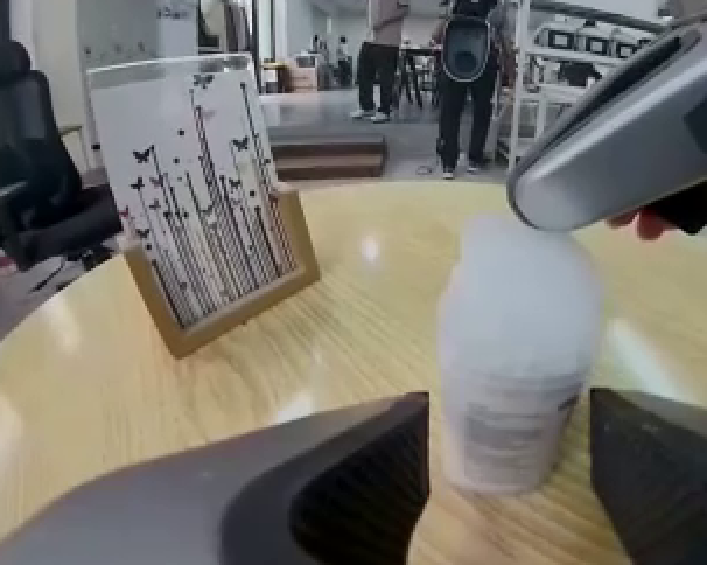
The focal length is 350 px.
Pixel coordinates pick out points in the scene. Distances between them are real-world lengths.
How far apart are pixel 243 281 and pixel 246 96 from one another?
0.103 meters

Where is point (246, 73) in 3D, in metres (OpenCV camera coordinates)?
(-0.070, -0.115, 0.194)

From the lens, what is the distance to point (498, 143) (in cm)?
292.3

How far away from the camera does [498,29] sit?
194.1cm

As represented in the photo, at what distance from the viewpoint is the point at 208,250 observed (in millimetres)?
196

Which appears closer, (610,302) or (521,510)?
(521,510)

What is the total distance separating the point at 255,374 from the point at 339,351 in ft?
0.141

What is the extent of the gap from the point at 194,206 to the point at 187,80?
0.209 ft

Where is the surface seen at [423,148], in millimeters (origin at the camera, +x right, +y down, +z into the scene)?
(609, -1278, 3202)

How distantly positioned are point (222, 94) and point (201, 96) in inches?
0.49

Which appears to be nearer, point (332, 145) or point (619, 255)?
point (619, 255)

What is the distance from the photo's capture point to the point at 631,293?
19.4cm

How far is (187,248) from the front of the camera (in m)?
0.188

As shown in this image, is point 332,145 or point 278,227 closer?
point 278,227

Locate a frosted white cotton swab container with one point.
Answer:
(514, 360)

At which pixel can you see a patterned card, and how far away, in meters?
[211, 211], 0.194 meters

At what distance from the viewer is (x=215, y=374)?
7.39 inches

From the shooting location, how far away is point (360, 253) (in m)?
0.277

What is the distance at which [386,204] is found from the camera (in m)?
0.350
